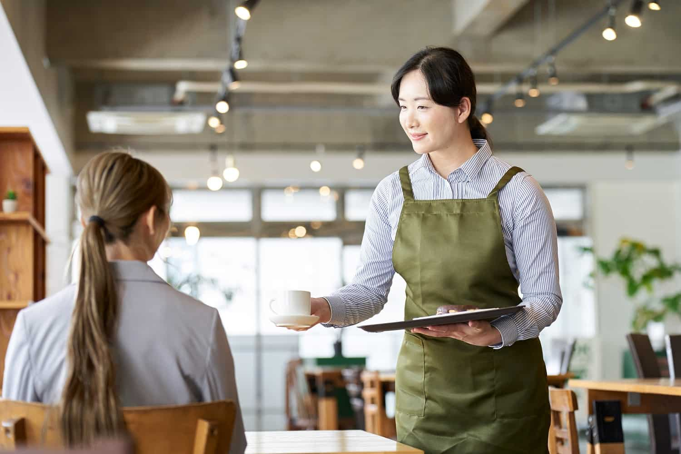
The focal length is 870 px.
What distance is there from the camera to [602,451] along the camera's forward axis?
275cm

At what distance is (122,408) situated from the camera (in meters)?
1.41

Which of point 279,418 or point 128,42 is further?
point 279,418

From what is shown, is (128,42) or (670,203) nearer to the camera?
(128,42)

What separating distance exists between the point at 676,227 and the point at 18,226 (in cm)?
997

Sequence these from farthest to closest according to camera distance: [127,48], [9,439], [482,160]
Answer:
1. [127,48]
2. [482,160]
3. [9,439]

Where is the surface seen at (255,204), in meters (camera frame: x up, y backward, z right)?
(0.31, -11.61, -1.14)

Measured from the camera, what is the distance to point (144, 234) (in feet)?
5.38

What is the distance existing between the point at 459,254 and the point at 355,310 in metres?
0.35

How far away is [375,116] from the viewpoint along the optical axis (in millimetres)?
11203

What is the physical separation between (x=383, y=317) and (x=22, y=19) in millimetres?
6937

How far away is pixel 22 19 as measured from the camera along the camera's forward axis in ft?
19.3

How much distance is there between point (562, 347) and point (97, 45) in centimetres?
483

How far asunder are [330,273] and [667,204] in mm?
4873

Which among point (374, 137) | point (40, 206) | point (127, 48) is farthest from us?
point (374, 137)

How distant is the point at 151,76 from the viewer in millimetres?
9805

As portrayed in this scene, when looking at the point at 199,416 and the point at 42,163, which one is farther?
the point at 42,163

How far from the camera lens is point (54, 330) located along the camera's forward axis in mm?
1516

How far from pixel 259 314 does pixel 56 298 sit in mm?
9978

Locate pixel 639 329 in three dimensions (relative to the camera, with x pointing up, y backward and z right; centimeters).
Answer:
(-133, -1119, 385)

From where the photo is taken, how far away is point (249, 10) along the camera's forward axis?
5348 millimetres

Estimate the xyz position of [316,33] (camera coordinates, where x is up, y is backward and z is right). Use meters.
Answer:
(1.74, -7.82, -0.21)

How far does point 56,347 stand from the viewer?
4.96 feet
